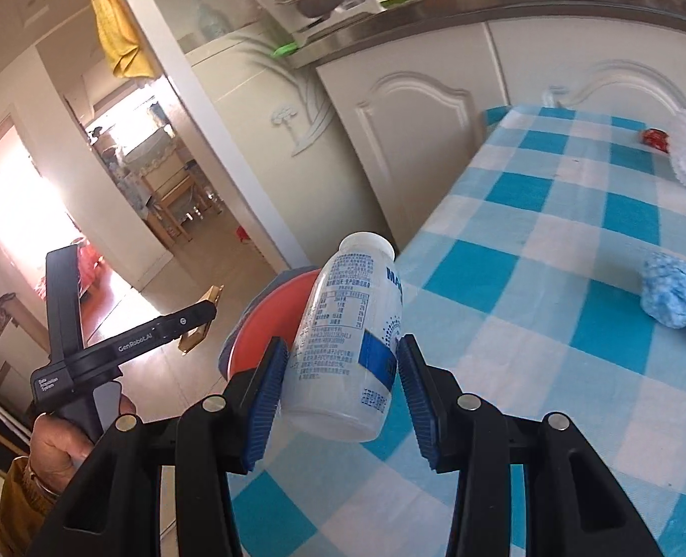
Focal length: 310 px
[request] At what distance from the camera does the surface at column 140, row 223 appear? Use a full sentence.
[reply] The depth at the surface at column 140, row 223 is 205.1 cm.
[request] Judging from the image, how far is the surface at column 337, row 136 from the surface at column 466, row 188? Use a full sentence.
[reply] Measured point to point, the surface at column 337, row 136 and the surface at column 466, row 188 are 58.7 cm apart.
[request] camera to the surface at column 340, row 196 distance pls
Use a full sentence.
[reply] Measured from the camera, the surface at column 340, row 196 is 83.6 cm away.
